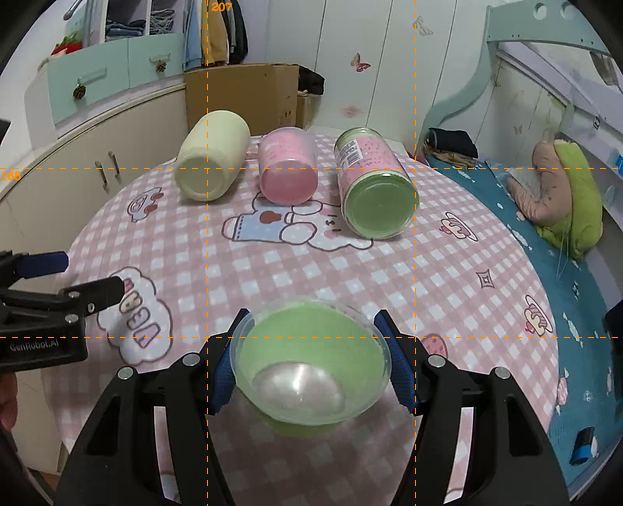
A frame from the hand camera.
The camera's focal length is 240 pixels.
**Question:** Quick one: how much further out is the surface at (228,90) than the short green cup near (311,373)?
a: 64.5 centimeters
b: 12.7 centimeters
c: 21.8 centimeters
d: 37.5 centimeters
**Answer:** a: 64.5 centimeters

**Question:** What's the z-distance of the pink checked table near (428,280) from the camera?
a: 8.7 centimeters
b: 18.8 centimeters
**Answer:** b: 18.8 centimeters

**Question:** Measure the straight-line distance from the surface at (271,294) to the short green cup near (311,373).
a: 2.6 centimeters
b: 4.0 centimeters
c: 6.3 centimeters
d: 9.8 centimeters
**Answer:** c: 6.3 centimeters

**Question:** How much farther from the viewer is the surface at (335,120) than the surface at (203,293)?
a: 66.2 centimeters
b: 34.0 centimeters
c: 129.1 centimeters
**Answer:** c: 129.1 centimeters

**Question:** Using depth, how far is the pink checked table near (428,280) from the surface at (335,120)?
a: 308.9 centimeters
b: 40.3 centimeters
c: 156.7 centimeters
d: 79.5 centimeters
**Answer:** c: 156.7 centimeters

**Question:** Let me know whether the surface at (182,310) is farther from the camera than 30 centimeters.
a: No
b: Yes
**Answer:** a: No

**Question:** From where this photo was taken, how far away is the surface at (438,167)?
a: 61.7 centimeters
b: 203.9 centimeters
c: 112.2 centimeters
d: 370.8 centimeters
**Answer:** c: 112.2 centimeters

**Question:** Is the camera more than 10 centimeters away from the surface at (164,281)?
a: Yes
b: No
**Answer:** a: Yes

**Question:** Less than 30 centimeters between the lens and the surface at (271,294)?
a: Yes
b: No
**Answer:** a: Yes

